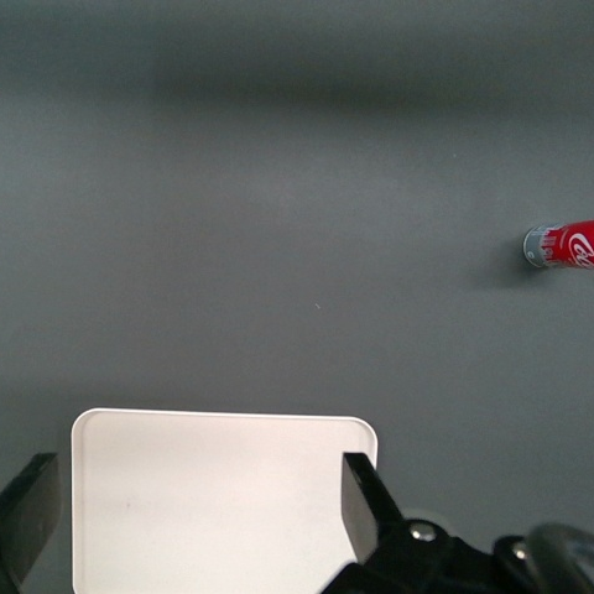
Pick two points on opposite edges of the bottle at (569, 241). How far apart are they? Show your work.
Real size: about 4.5 cm
Opposite edges: (569, 224), (569, 266)
Apparent size = 266 - 224 = 42 px
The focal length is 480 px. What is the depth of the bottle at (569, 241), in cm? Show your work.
Distance from the camera = focal length * real size / apparent size = 480 * 4.5 / 42 = 51.4 cm
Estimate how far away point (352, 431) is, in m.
0.591
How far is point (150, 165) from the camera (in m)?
0.565
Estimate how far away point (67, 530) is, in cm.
60.6
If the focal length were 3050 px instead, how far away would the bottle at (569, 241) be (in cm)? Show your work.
Distance from the camera = focal length * real size / apparent size = 3050 * 4.5 / 42 = 326.8 cm
